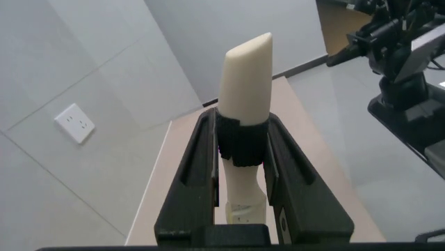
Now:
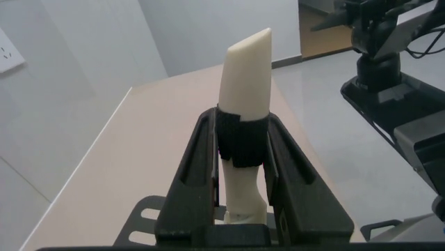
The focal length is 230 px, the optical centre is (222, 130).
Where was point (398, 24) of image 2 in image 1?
[413, 49]
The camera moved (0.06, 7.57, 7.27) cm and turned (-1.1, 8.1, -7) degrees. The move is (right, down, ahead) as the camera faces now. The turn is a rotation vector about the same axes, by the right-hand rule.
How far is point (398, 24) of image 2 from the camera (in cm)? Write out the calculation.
In image 1: (413, 49)
Lens distortion: small
Without the rotation = (413, 49) rotated by (1.1, -8.1, 7) degrees = (372, 72)
Disparity in y = 72 - 24 = 48 px
Pixels from centre = 72 - 130 = -58 px
Depth = (focal length * move down - pixels from centre * move ahead) / disparity = (230 * 7.57 - (-58) * 7.27) / 48 = (1741.1 - (-421.66)) / 48 = 2162.76 / 48 = 45.1 cm
